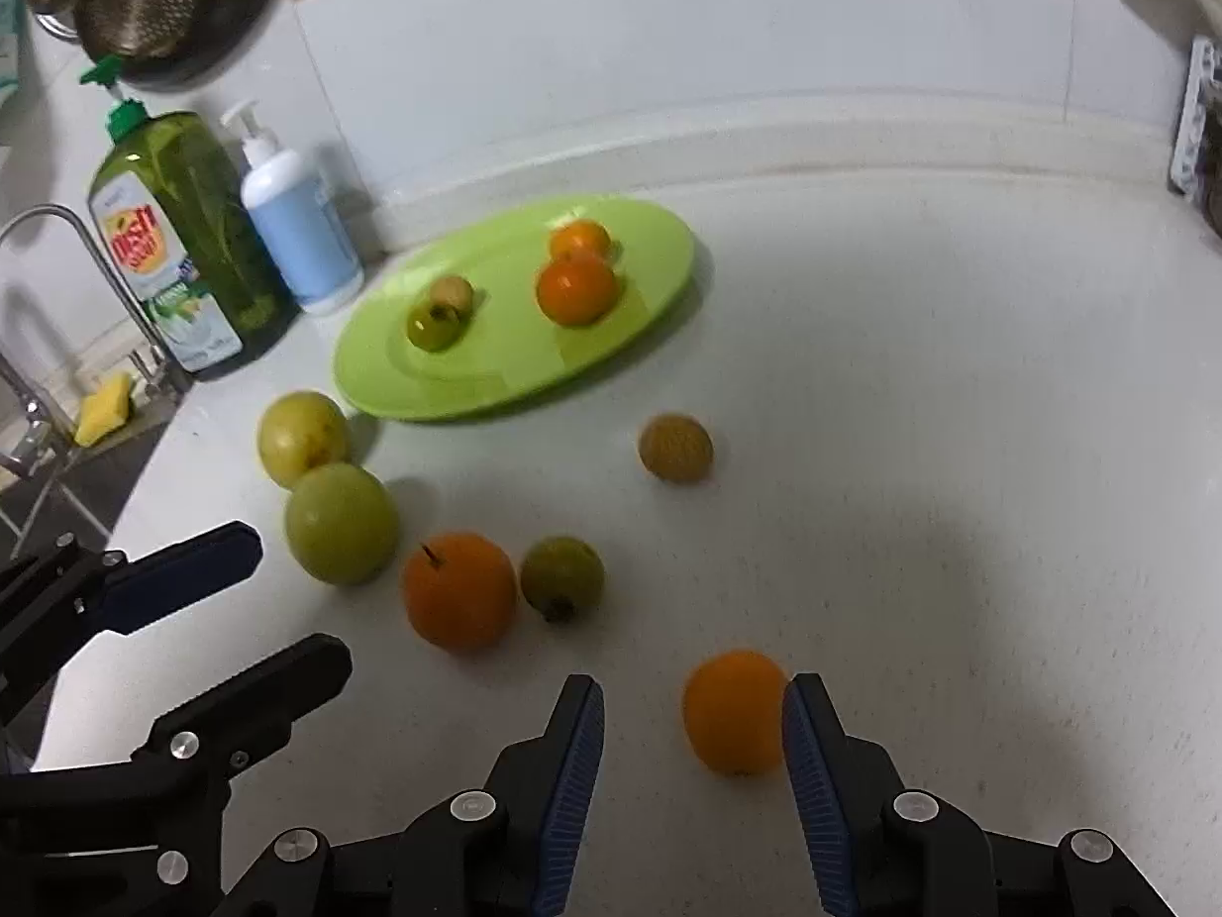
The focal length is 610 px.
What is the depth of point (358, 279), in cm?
39.4
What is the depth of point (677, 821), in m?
0.16
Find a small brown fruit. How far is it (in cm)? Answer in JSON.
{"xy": [674, 446], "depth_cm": 22.1}
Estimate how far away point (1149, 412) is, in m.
0.23
